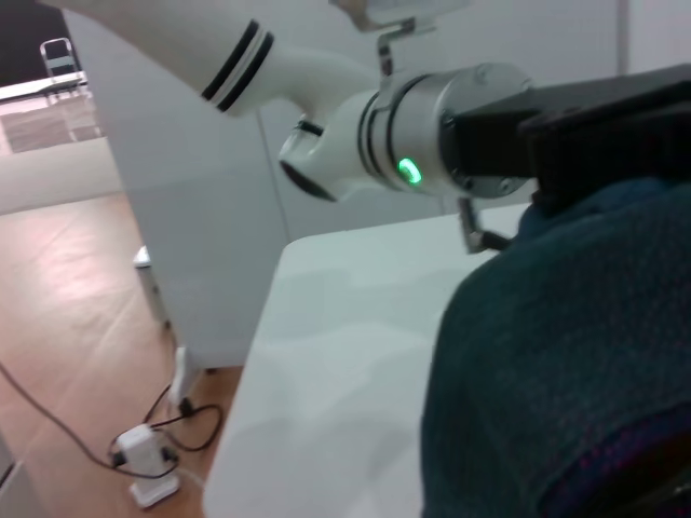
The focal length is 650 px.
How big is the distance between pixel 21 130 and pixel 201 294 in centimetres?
440.0

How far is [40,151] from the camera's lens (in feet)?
17.377

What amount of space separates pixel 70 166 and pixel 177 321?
3.600m

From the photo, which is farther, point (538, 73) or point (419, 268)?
point (538, 73)

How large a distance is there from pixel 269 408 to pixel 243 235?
4.150 feet

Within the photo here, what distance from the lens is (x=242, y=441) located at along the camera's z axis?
1.410 ft

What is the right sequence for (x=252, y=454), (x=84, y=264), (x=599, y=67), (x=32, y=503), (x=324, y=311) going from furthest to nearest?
(x=84, y=264) > (x=32, y=503) > (x=599, y=67) > (x=324, y=311) > (x=252, y=454)

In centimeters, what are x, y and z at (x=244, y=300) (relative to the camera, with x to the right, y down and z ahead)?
(-30.0, 10.9, 181.3)

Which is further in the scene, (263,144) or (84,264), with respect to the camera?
(84,264)

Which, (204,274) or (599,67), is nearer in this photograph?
(599,67)

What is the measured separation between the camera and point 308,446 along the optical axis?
0.417m

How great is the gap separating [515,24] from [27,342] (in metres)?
2.227

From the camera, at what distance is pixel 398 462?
0.393 metres

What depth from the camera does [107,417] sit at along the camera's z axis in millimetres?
2036

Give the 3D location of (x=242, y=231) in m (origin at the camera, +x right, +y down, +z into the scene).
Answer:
(-0.285, -0.077, 1.684)

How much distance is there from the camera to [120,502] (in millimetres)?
1677

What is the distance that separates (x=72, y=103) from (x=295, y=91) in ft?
19.552

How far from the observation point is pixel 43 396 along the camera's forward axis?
7.260ft

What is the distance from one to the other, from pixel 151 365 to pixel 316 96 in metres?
2.029

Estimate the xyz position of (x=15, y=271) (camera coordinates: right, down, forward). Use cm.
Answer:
(-172.0, 5.1, 336.9)

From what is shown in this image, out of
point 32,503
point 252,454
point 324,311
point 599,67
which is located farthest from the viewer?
point 32,503

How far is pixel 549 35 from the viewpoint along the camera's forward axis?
124.7 centimetres

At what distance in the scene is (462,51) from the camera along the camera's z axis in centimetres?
129.8
